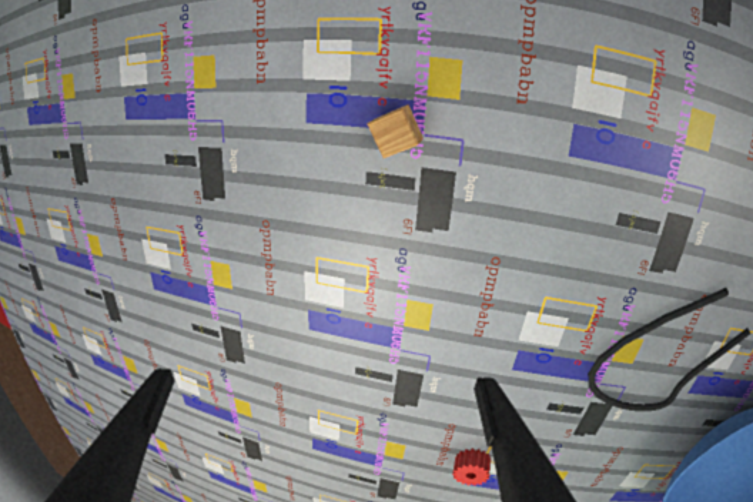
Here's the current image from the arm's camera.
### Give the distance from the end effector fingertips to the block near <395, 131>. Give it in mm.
145 mm

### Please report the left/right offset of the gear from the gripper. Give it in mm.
right: 119 mm

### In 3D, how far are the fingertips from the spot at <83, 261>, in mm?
386 mm

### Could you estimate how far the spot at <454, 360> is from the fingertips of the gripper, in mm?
196 mm

